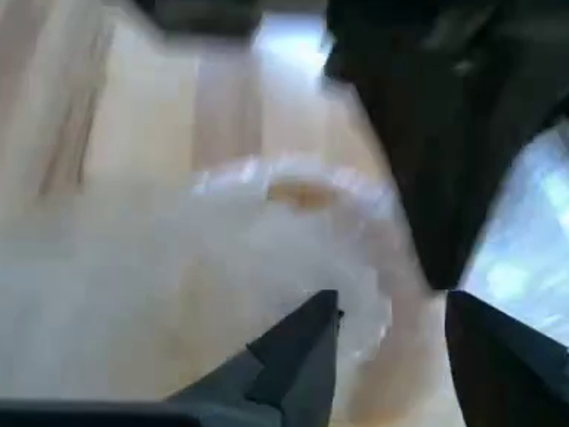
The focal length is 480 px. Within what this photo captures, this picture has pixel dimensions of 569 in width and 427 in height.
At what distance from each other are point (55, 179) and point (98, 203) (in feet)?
0.073

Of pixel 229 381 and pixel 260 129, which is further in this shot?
pixel 260 129

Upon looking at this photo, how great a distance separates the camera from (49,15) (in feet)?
1.018

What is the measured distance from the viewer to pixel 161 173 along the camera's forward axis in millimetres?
279

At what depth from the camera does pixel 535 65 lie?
0.417ft

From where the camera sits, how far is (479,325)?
0.078 meters

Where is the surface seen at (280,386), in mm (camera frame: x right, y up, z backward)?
(0, -23, -62)

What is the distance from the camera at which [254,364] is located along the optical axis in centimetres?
6.9

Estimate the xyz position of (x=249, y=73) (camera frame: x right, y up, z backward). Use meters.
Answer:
(-0.025, 0.104, -0.364)

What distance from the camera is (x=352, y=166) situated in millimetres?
356

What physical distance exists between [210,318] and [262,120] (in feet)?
0.509

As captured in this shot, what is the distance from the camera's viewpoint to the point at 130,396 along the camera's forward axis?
0.208 m

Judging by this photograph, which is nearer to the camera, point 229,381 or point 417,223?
point 229,381

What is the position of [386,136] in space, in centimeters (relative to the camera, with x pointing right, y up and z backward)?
(2.9, 2.2, -13.4)

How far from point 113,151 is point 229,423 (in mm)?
258

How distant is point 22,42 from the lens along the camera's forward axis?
0.290m

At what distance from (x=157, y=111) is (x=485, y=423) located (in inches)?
10.68

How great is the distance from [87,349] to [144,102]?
154mm

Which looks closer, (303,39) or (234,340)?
(234,340)

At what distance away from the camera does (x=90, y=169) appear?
0.859ft

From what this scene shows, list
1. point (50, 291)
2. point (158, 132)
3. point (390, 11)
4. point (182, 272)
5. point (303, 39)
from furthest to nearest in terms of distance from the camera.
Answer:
point (303, 39), point (158, 132), point (182, 272), point (50, 291), point (390, 11)

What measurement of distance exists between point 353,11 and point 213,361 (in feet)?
0.555

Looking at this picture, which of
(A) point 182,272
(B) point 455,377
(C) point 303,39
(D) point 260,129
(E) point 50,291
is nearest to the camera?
(B) point 455,377
